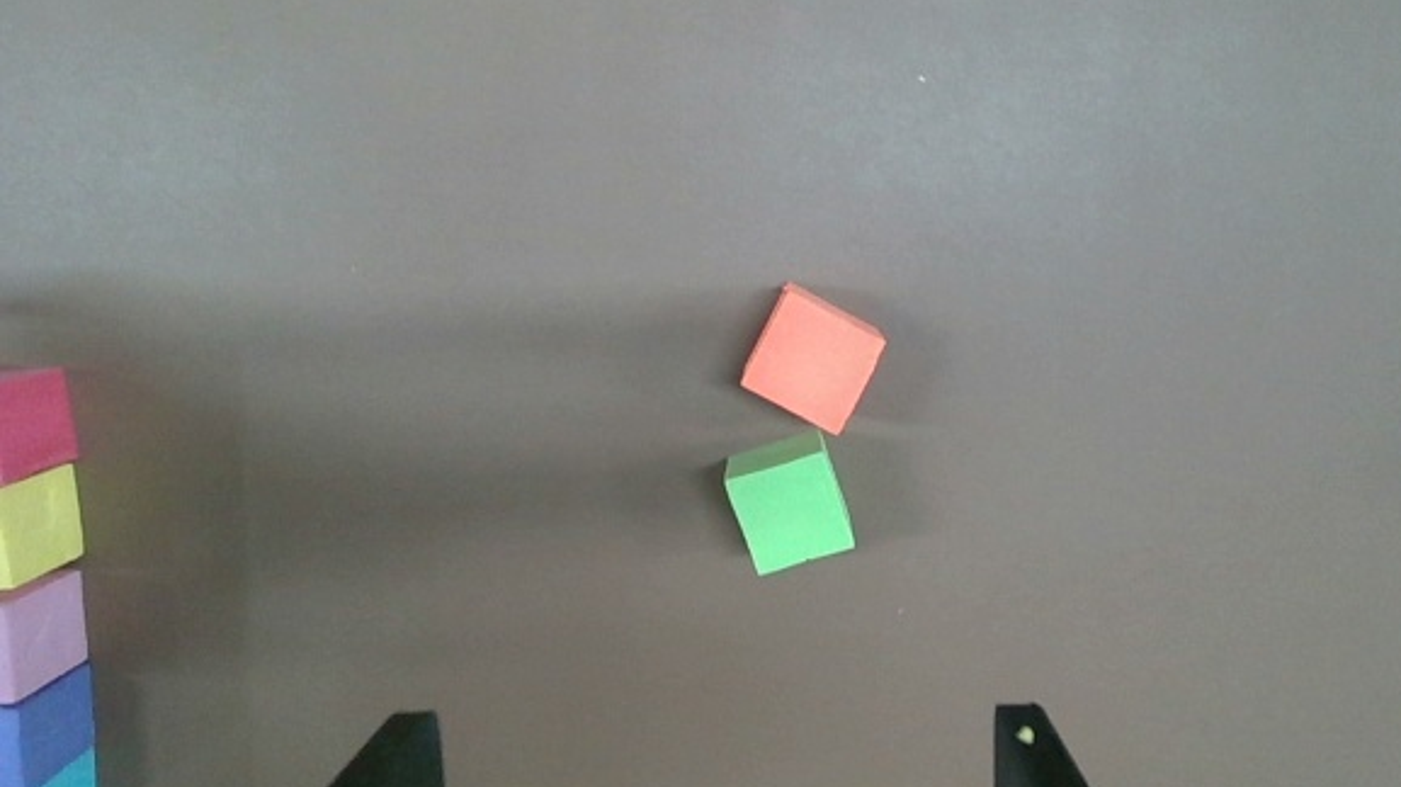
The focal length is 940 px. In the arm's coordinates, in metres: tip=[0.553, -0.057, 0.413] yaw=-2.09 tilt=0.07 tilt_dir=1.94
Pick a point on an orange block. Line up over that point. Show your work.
Orange block: at (812, 363)
Where the gripper would land: (785, 376)
Offset right in the picture: about 0.014 m
Offset up in the picture: about 0.007 m
Picture right, in the arm's axes = (cos(yaw), sin(yaw)) = (cos(-2.09), sin(-2.09)) = (-0.496, -0.868)
Picture up, in the arm's axes = (-sin(yaw), cos(yaw)) = (0.868, -0.496)
Move = offset right * picture right + offset up * picture up = 0.014 * (-0.496, -0.868) + 0.007 * (0.868, -0.496) = (-0.001, -0.016) m
New position = tip + move = (0.553, -0.057) + (-0.001, -0.016) = (0.552, -0.073) m
Distance to move = sqrt((-0.001)^2 + (-0.016)^2) = 0.016 m
Lined up before moving (within 0.02 m)? 0.016 < 0.02, so yes
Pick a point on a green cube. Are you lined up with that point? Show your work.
Green cube: at (785, 494)
Where the gripper would land: (785, 376)
Offset right in the picture: about -0.001 m
Offset up in the picture: about -0.067 m
Picture right, in the arm's axes = (cos(yaw), sin(yaw)) = (cos(-2.09), sin(-2.09)) = (-0.496, -0.868)
Picture up, in the arm's axes = (-sin(yaw), cos(yaw)) = (0.868, -0.496)
Move = offset right * picture right + offset up * picture up = -0.001 * (-0.496, -0.868) + (-0.067) * (0.868, -0.496) = (-0.058, 0.034) m
New position = tip + move = (0.553, -0.057) + (-0.058, 0.034) = (0.495, -0.023) m
Distance to move = sqrt((-0.058)^2 + 0.034^2) = 0.067 m
Lined up (within 0.02 m)? 0.067 >= 0.02, so no
